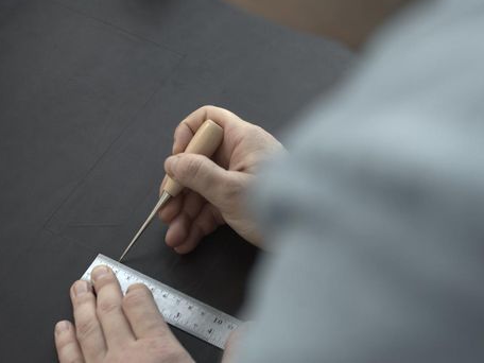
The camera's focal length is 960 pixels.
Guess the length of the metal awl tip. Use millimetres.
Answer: roughly 60mm
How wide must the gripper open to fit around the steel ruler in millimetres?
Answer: roughly 23mm
